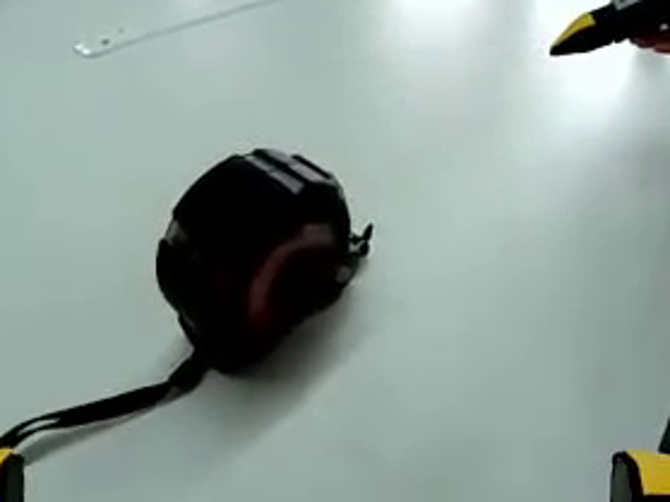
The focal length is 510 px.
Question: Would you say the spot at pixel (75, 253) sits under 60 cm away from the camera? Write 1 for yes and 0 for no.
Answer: 1

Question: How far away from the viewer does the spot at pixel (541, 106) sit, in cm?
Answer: 44.8

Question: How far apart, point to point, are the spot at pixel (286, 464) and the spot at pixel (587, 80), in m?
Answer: 0.532

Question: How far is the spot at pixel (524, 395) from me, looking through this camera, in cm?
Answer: 22.3

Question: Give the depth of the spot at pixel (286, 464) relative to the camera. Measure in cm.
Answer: 19.4

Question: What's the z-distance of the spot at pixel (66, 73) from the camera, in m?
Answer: 0.438

